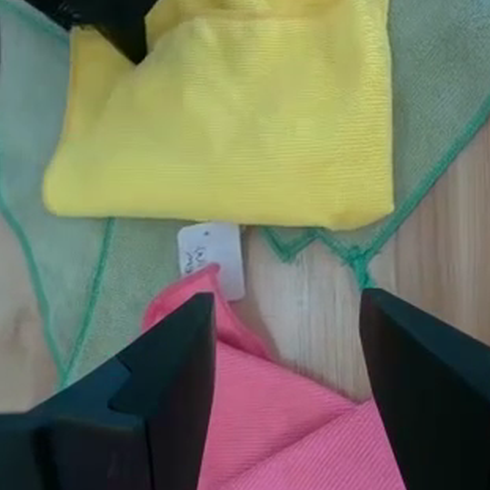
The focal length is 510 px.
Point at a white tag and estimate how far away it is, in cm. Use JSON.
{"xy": [207, 240], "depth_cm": 29.3}
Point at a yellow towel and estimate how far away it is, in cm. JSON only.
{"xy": [230, 131], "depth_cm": 27.3}
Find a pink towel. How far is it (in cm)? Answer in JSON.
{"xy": [298, 448], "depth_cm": 26.4}
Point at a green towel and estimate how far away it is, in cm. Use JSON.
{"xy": [470, 37], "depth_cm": 26.6}
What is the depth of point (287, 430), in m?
0.274
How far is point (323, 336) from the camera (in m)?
0.280
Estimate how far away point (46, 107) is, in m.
0.357
